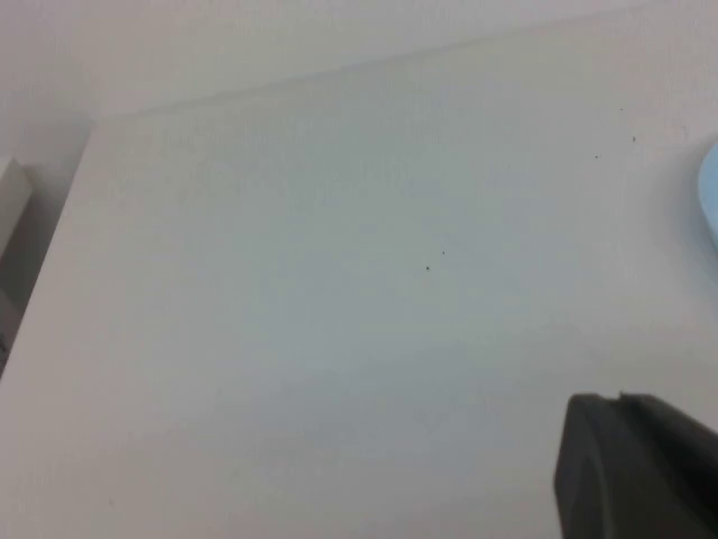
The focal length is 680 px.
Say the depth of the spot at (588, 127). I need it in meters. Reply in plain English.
In this image, the depth of the spot at (588, 127) is roughly 0.438 meters.
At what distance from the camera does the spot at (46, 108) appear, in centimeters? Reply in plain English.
Along the camera's viewing axis, the spot at (46, 108) is 58.3 centimeters out.
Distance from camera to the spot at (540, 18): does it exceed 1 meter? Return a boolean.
False
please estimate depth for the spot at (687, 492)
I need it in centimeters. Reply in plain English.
Seen from the camera, the spot at (687, 492) lies at a depth of 8.5 centimeters.
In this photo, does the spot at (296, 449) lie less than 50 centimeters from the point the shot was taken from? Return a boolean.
True
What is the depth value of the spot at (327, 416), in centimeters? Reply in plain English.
The camera is separated from the spot at (327, 416) by 30.4 centimeters.
